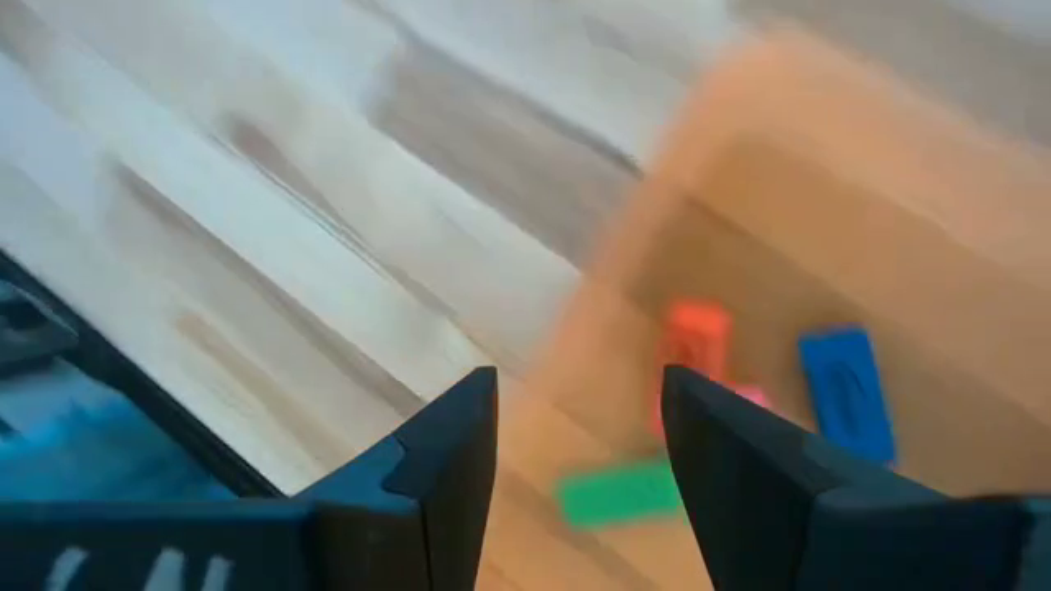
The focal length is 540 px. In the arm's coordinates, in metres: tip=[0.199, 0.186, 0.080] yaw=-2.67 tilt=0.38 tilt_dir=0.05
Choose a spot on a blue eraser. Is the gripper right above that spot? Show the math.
Blue eraser: pixel (838, 355)
Going straight down, the gripper lands at: (652, 297)
Gap right in the image ~ 0.063 m
Gap up in the image ~ -0.015 m
Image right, in the arm's axes = (cos(yaw), sin(yaw)) = (cos(-2.67), sin(-2.67)) = (-0.891, -0.454)
Image up, in the arm's axes = (-sin(yaw), cos(yaw)) = (0.454, -0.891)
Move = gap right * image right + gap up * image up = 0.063 * (-0.891, -0.454) + (-0.015) * (0.454, -0.891) = (-0.063, -0.015) m
New position = tip + move = (0.199, 0.186) + (-0.063, -0.015) = (0.136, 0.171) m
Length of the move = sqrt((-0.063)**2 + (-0.015)**2) = 0.065 m
Lined up (within 0.02 m)? 0.065 >= 0.02, so no
